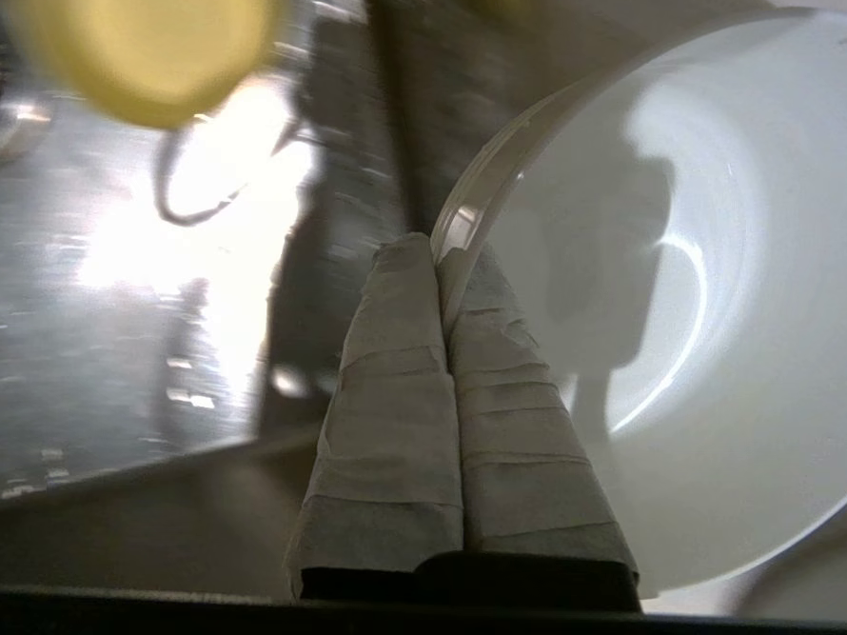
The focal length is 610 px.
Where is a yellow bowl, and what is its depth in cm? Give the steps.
Pixel: (140, 31)
Edge pixels: (20, 39), (275, 39)
Apparent span = 275 − 20 = 255 px
Real span ≈ 13.7 cm
Distance = focal length × real span ÷ apparent span = 610 × 13.7 ÷ 255 = 32.8 cm
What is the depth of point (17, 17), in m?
0.33
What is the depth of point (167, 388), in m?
0.39
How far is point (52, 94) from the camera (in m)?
0.34
